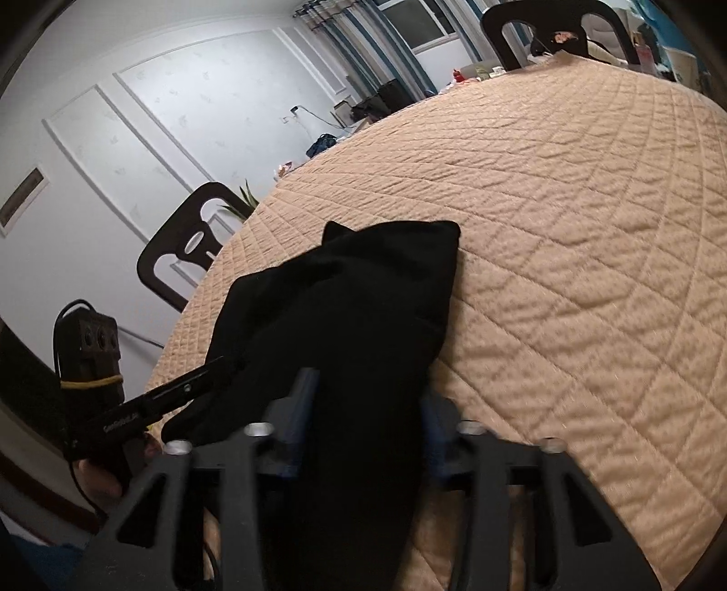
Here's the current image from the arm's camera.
When the point at (396, 283) and the point at (429, 136) are compared by camera distance, the farther is the point at (429, 136).
The z-distance from the camera to the point at (328, 74) is 2.88 m.
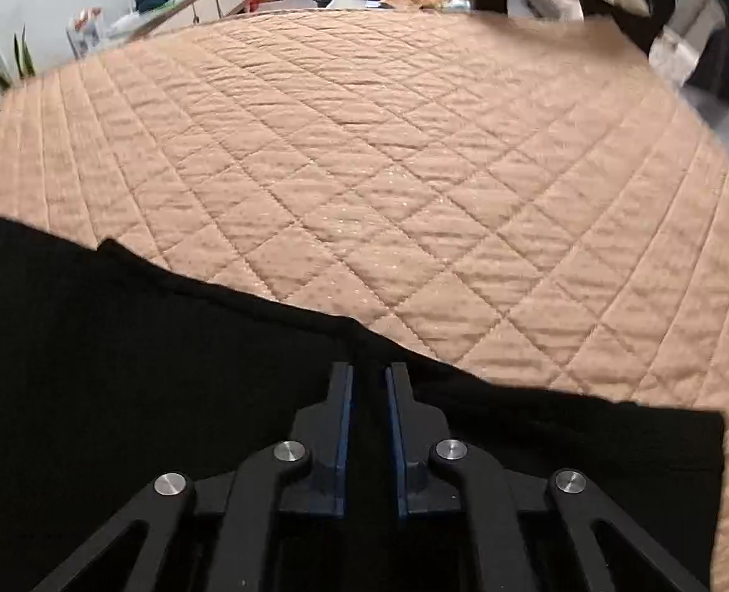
When the point at (289, 311) and the point at (346, 236) are compared by camera distance, the farther is the point at (346, 236).
The z-distance from the camera to the point at (608, 425) is 0.12 m.
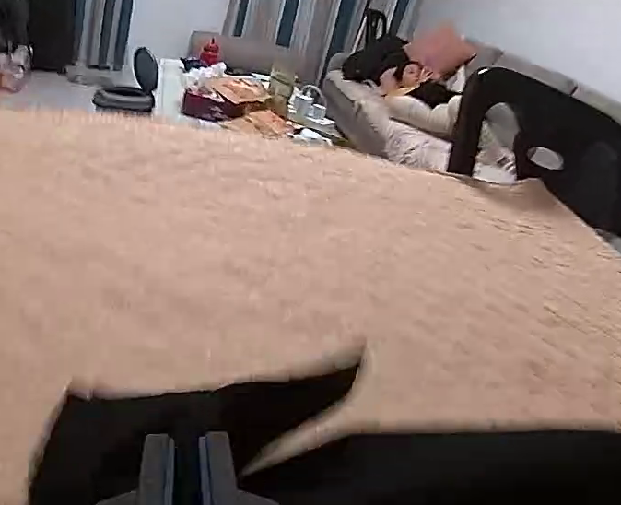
When the point at (544, 355) and the point at (436, 98) are compared by camera distance, the farther is the point at (436, 98).
The z-distance from the camera to the point at (422, 137) is 2.61 m.
